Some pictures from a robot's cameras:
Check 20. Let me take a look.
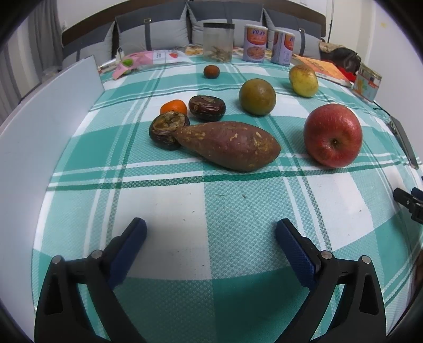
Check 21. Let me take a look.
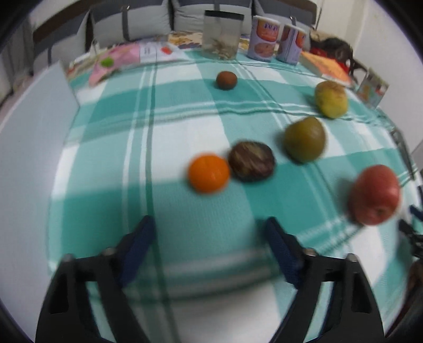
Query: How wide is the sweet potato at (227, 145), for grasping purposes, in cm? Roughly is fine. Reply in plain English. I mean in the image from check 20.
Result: About 4 centimetres, judging by the image.
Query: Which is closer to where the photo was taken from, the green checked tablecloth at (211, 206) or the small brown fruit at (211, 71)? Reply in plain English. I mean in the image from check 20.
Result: Pretty sure it's the green checked tablecloth.
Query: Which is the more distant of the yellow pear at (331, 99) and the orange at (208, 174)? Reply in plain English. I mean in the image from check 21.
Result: The more distant is the yellow pear.
